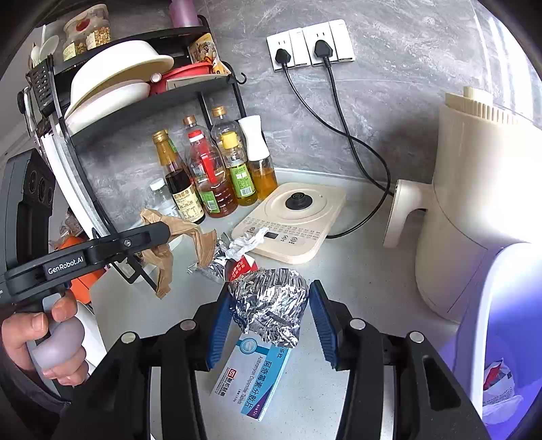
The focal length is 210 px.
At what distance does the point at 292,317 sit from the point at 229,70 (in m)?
0.51

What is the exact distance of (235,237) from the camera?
378mm

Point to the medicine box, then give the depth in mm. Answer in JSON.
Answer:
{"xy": [252, 379], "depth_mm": 183}

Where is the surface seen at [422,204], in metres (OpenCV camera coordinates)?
(0.189, -0.034, 0.209)

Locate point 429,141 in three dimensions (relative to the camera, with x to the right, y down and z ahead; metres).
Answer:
(0.277, -0.158, 0.261)

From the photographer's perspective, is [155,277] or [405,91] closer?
[405,91]

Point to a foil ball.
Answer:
[269,305]

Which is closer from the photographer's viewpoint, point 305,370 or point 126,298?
point 305,370

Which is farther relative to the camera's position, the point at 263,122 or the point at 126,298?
the point at 263,122

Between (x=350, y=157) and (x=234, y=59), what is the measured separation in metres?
0.36

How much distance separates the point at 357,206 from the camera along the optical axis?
0.39m

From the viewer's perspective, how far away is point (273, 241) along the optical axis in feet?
1.13

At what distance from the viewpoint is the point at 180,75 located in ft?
0.96

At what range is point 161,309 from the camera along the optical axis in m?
0.31

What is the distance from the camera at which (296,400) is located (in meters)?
0.17

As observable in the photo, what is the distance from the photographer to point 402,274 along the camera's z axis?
0.26m

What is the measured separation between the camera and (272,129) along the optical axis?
456mm

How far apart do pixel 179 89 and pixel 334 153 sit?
341mm

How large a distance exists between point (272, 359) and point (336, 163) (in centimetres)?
38.7
